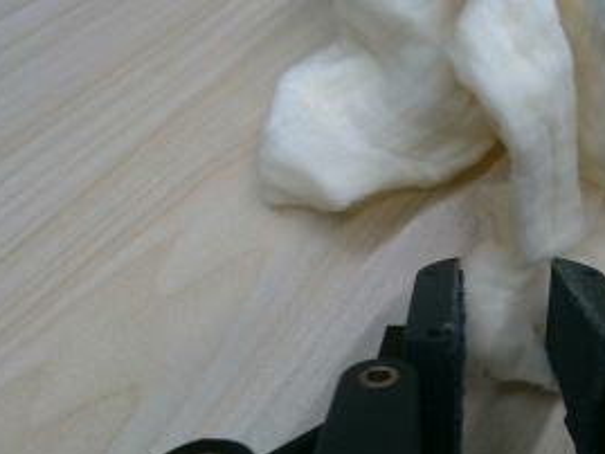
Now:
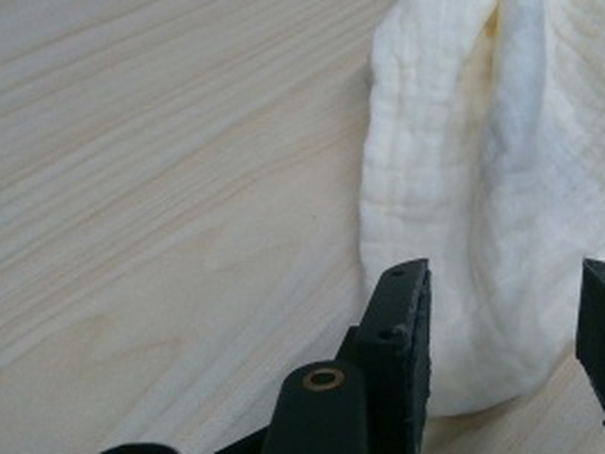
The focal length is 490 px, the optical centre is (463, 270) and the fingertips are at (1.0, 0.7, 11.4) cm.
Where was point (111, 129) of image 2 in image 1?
[29, 140]
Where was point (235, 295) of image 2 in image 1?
[197, 321]
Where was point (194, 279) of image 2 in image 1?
[147, 308]
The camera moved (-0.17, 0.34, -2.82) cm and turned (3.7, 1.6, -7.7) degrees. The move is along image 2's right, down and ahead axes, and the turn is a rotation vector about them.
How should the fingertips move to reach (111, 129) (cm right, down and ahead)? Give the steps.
Same point in image 1: (29, 140)
Lens distortion: small
With the camera's turn undone = (29, 140) rotated by (-3.7, -1.6, 7.7) degrees = (32, 113)
Parallax in x = 32 - 111 = -79 px
Pixels from centre = 32 - 463 = -431 px
Depth = (focal length · move right - pixels from centre · move ahead) / parallax = (490 · (-0.17) - (-431) · (-2.82)) / (-79) = (-83.3 - 1215.42) / (-79) = -1298.72 / (-79) = 16.4 cm
Right of the camera ≈ -11.9 cm
Down from the camera ≈ -4.8 cm
Offset = (right, down, depth) - fingertips = (-11.9, -4.8, 16.4) - (1.0, 0.7, 11.4) = (-12.9, -5.5, 5.0) cm
If I closed now, would that point be between the fingertips? no
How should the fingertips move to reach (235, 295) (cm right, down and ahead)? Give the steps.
Same point in image 1: (197, 321)
Lens distortion: small
With the camera's turn undone = (197, 321) rotated by (-3.7, -1.6, 7.7) degrees = (170, 316)
Parallax in x = 170 - 235 = -65 px
Pixels from centre = 170 - 463 = -293 px
Depth = (focal length · move right - pixels from centre · move ahead) / parallax = (490 · (-0.17) - (-293) · (-2.82)) / (-65) = (-83.3 - 826.26) / (-65) = -909.56 / (-65) = 14.0 cm
Right of the camera = (x - centre x) · depth / focal length = (235 - 463) · 14.0 / 490 = -6.5 cm
Down from the camera = (y - centre y) · depth / focal length = (295 - 270) · 14.0 / 490 = 0.7 cm
Offset = (right, down, depth) - fingertips = (-6.5, 0.7, 14.0) - (1.0, 0.7, 11.4) = (-7.5, 0.0, 2.6) cm
If I closed now, would that point be between the fingertips? no
